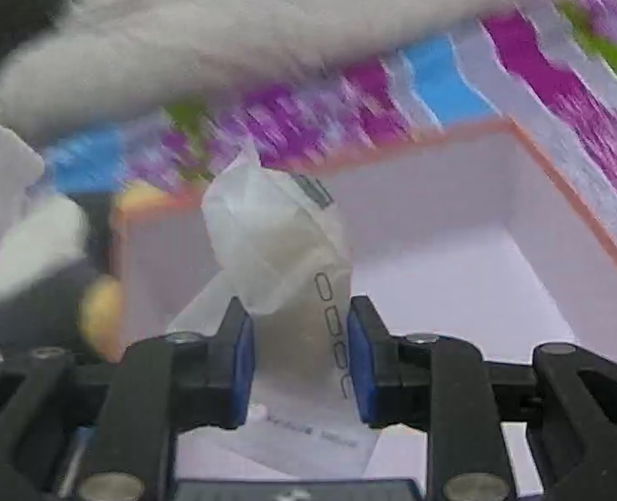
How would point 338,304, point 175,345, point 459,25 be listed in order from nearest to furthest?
point 175,345, point 338,304, point 459,25

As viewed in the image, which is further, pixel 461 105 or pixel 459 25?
pixel 459 25

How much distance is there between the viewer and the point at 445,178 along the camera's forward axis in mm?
485

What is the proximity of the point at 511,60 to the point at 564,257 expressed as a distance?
0.368 metres

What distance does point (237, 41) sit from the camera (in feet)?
2.183

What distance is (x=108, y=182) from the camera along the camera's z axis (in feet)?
2.119

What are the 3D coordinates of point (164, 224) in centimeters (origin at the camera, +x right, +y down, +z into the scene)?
(-10.7, -1.8, 45.6)

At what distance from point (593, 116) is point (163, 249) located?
46.3 centimetres

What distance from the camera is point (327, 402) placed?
14.4cm

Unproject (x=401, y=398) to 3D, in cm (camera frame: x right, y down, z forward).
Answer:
(1.4, 2.3, 9.6)

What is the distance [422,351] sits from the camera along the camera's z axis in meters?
0.101

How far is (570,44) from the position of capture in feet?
2.343

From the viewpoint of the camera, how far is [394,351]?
105mm

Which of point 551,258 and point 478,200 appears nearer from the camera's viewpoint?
point 551,258

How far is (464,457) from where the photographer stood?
6.7cm

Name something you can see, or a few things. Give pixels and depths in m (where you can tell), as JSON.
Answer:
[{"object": "clear bag", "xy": [278, 231]}, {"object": "orange-rimmed box", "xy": [598, 237], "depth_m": 0.371}]

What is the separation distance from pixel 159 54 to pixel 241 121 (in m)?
0.118

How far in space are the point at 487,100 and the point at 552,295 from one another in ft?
0.909
